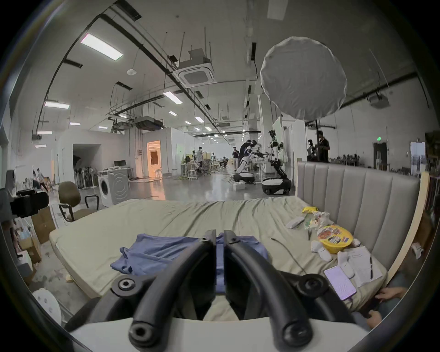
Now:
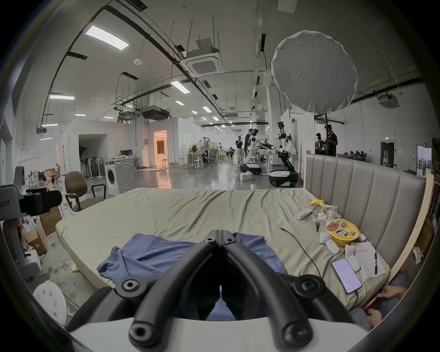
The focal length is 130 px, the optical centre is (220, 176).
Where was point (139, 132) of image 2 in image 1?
[133, 142]
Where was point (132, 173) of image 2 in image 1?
[125, 184]
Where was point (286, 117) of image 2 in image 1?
[278, 125]
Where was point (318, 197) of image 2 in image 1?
[310, 204]
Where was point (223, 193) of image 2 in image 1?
[215, 204]
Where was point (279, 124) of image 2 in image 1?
[270, 132]
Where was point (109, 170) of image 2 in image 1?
[102, 181]
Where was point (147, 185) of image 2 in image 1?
[141, 196]
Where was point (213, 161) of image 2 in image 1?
[207, 172]
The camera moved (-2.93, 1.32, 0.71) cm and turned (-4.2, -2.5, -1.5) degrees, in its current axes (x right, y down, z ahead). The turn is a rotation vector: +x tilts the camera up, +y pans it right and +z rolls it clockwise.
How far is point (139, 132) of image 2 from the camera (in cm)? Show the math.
Same point in image 1: (133, 142)
Lens distortion: too large to triangulate
Depth by eye ~ 670.7 cm
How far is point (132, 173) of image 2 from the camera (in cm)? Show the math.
Same point in image 1: (125, 184)
Lens distortion: too large to triangulate
Depth by eye ~ 258.8 cm
